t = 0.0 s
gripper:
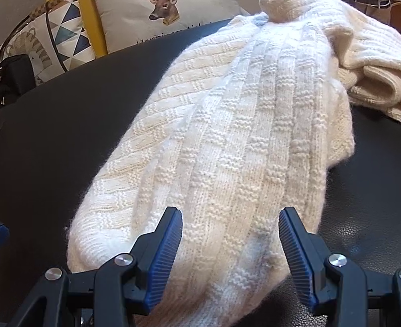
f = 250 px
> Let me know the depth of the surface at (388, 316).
Approximately 55 millimetres
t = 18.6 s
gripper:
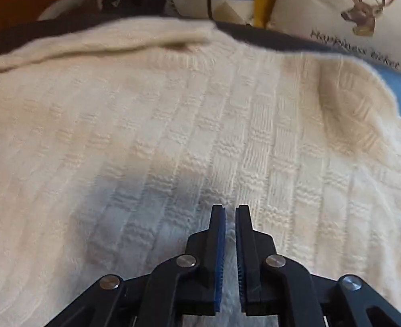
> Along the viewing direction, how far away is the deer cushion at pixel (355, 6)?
Approximately 444 millimetres
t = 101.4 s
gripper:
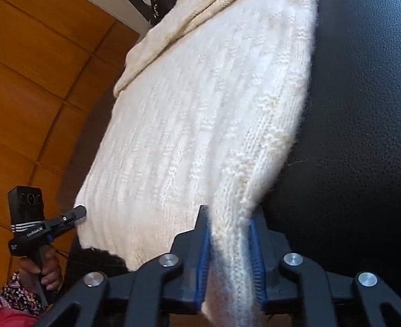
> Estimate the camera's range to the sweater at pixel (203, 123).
Approximately 191 millimetres
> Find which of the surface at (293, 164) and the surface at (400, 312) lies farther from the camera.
The surface at (293, 164)
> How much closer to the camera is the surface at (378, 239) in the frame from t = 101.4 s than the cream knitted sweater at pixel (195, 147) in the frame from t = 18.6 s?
90 millimetres
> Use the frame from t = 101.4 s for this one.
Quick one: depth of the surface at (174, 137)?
Approximately 220 millimetres
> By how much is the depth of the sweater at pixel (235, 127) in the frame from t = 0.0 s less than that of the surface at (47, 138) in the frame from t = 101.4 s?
985 millimetres
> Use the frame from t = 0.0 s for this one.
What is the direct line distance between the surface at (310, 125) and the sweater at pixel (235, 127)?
Approximately 57 millimetres
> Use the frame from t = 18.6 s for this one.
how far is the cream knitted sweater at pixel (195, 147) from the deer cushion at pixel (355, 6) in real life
Approximately 616 millimetres
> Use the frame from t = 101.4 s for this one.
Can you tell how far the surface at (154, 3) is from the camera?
Approximately 924 millimetres
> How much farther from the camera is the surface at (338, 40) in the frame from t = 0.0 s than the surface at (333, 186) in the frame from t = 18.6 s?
63 millimetres
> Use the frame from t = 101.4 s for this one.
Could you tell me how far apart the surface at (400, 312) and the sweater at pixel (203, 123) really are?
Approximately 174 millimetres
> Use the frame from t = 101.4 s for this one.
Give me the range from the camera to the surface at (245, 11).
Approximately 232 millimetres
